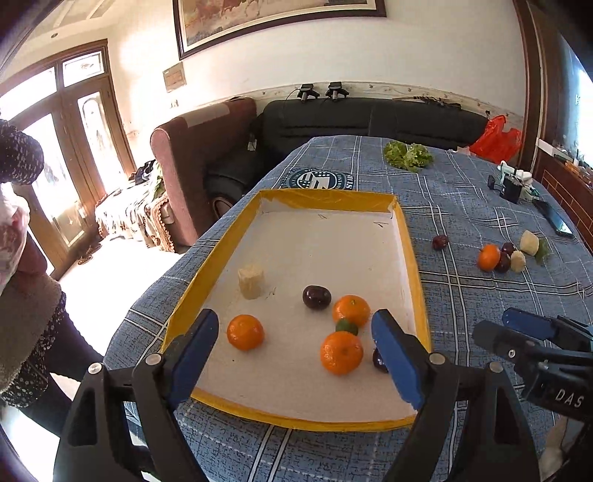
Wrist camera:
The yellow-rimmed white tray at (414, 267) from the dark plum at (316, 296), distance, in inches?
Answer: 4 inches
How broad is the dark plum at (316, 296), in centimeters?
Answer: 3 centimeters
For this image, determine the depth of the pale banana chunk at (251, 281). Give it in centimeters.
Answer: 24 centimeters
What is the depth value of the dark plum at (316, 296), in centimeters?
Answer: 22 centimeters
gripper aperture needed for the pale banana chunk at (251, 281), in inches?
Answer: 1 inch
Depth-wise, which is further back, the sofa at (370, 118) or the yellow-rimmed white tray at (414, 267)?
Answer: the sofa
